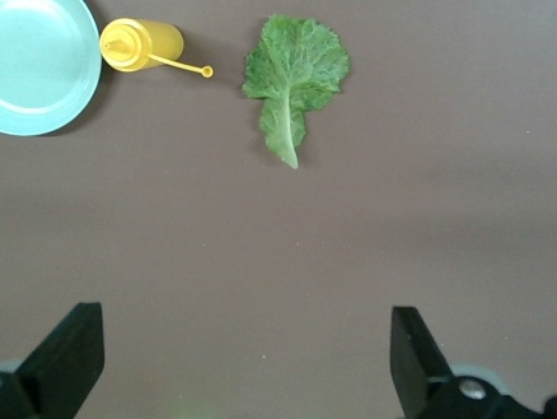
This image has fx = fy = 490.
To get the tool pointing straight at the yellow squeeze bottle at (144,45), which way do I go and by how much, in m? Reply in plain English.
Move 0.111 m to the left and 0.110 m up.
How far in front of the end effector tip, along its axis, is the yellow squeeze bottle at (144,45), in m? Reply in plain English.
The yellow squeeze bottle at (144,45): 0.291 m.
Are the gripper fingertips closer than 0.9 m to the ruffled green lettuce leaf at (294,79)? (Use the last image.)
Yes.
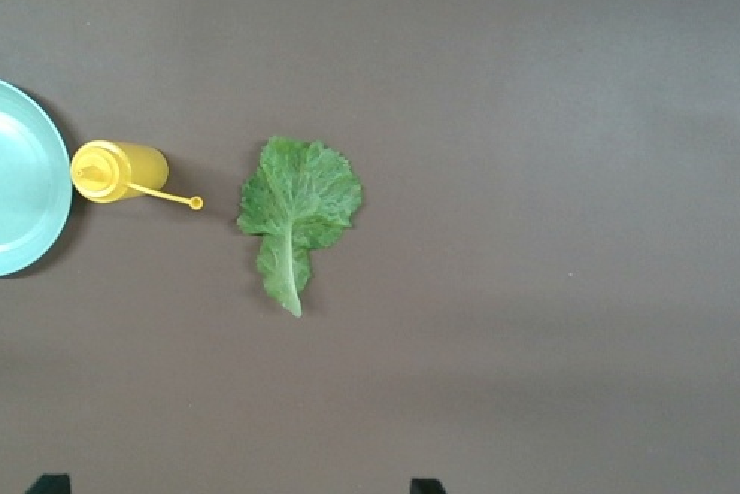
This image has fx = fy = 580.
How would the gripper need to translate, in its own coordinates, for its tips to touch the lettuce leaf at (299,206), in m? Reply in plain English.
Shift 0.029 m to the right, 0.086 m up and 0.416 m forward.
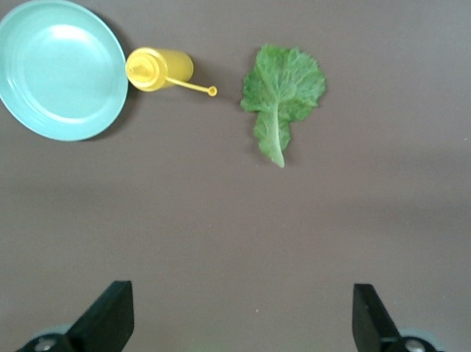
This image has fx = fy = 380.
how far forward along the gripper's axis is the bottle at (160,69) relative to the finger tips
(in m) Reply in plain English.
Approximately 0.266 m.
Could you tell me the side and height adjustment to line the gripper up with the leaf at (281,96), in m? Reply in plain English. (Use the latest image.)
Roughly 0.028 m to the right and 0.101 m up.
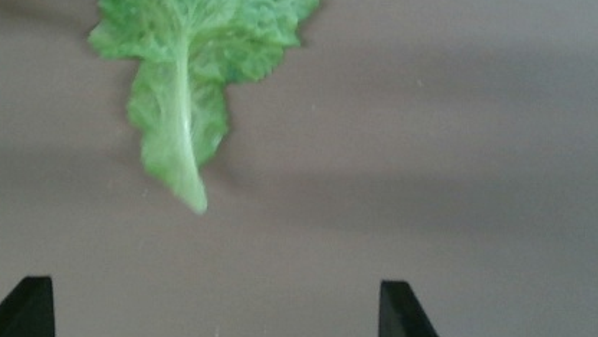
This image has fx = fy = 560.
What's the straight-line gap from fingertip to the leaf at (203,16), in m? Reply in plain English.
The leaf at (203,16) is 0.164 m away.
